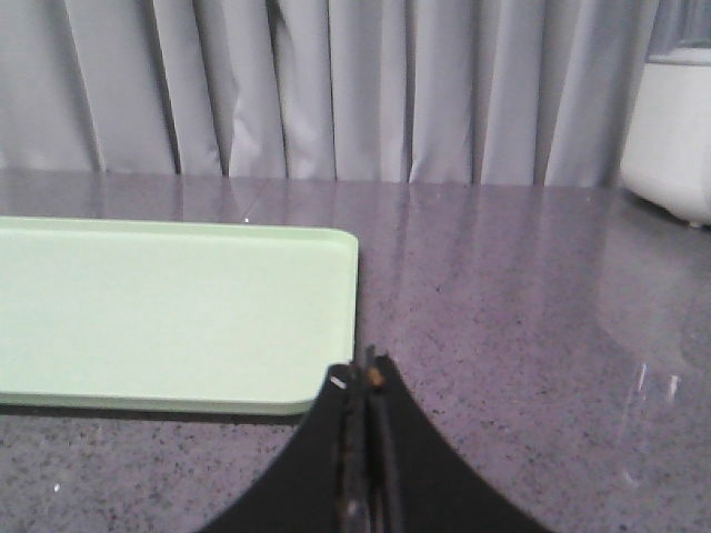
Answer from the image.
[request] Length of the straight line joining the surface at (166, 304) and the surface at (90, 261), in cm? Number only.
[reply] 10.7
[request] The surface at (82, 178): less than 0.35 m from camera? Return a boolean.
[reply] false
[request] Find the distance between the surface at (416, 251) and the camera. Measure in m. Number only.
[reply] 0.500
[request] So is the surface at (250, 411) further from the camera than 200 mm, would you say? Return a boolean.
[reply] true
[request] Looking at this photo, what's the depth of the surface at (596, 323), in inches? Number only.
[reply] 14.8
